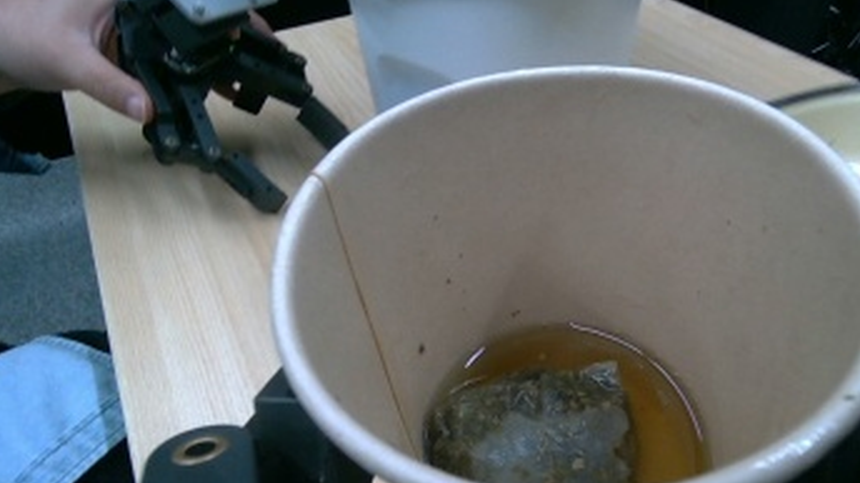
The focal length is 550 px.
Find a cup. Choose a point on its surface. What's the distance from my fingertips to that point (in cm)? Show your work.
Where the fingertips would meet: at (554, 321), depth ≈ 11.2 cm
Cup: at (441, 36), depth ≈ 30.7 cm
Ahead = object depth - fingertip depth = 30.7 - 11.2 = 19.5 cm
Right of the fingertips ≈ -4.9 cm
Down from the fingertips ≈ -15.0 cm
Distance = √(ahead² + right² + down²) = √(19.5² + (-4.9)² + (-15.0)²) = 25.1 cm
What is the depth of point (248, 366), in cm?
27.1
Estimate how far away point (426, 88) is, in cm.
34.4
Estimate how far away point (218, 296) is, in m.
0.304
